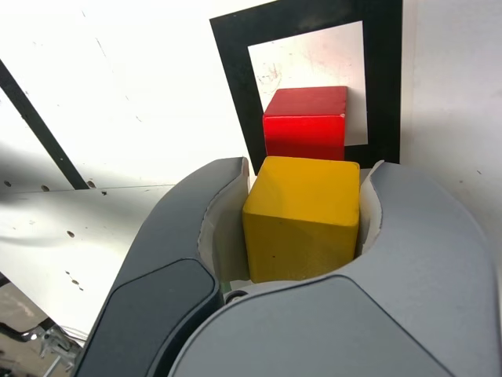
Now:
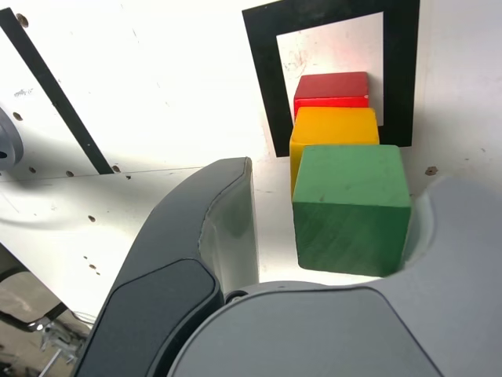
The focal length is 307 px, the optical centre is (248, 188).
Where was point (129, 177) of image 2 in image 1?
[104, 193]
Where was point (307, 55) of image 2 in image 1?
[281, 67]
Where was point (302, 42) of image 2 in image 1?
[276, 53]
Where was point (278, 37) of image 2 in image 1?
[249, 48]
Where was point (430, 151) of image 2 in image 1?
[420, 173]
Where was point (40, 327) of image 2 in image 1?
[34, 336]
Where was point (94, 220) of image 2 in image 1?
[73, 235]
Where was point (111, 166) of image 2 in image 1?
[86, 182]
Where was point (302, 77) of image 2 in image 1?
[277, 91]
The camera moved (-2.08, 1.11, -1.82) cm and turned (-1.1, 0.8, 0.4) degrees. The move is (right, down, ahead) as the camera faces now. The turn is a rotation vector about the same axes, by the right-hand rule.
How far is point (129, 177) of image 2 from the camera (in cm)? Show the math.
Match in image 1: (104, 193)
Lens distortion: small
Without the rotation = (104, 193) rotated by (1.1, -0.8, -0.4) degrees = (99, 188)
Disparity in x = 99 - 129 = -30 px
Pixels from centre = 99 - 248 = -149 px
Depth = (focal length * move right - pixels from centre * move ahead) / disparity = (307 * (-2.08) - (-149) * (-1.82)) / (-30) = (-638.56 - 271.18) / (-30) = -909.74 / (-30) = 30.3 cm
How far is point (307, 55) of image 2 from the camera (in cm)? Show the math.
Match in image 1: (281, 67)
Lens distortion: small
Without the rotation = (281, 67) rotated by (1.1, -0.8, -0.4) degrees = (276, 60)
Disparity in x = 276 - 307 = -31 px
Pixels from centre = 276 - 248 = 28 px
Depth = (focal length * move right - pixels from centre * move ahead) / disparity = (307 * (-2.08) - 28 * (-1.82)) / (-31) = (-638.56 - (-50.96)) / (-31) = -587.6 / (-31) = 19.0 cm
